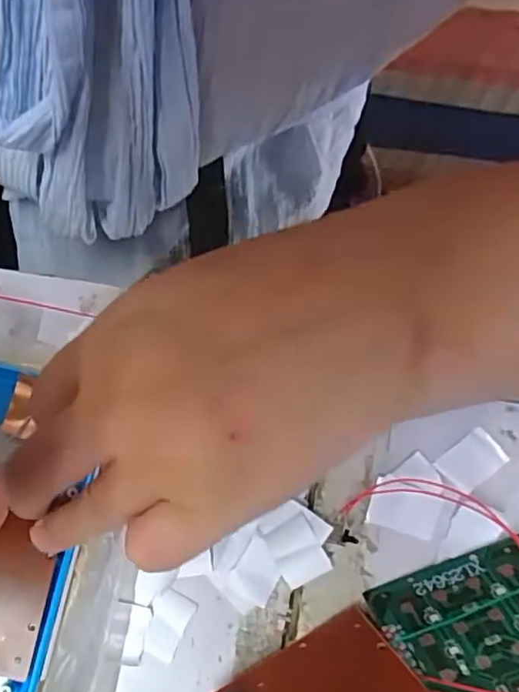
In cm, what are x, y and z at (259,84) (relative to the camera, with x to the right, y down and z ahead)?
(-0.4, -8.8, 24.9)

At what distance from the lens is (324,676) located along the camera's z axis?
0.22 meters

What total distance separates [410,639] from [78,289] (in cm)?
22.4

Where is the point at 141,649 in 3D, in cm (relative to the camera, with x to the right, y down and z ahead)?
(-5.2, 13.5, 24.0)

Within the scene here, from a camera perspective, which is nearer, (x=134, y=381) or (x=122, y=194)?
(x=134, y=381)

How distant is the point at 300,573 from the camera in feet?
0.82

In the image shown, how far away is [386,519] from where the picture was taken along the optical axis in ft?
0.87

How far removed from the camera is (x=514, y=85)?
36.19 inches

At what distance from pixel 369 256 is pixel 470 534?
0.518ft

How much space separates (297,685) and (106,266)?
0.835 ft

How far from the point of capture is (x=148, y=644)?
0.24m

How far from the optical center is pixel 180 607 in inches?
9.86

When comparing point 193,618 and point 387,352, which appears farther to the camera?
point 193,618

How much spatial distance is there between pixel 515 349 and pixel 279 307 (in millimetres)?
60

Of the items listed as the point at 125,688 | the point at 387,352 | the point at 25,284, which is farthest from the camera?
the point at 25,284

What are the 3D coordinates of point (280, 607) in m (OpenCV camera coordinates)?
(0.009, 0.118, 0.256)

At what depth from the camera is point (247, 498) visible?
0.543 ft

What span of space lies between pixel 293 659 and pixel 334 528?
5.7cm

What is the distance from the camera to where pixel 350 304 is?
0.17 m

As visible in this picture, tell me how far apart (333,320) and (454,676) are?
0.507 ft

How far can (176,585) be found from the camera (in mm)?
254

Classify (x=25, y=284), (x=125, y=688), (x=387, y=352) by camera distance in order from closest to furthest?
(x=387, y=352) → (x=125, y=688) → (x=25, y=284)
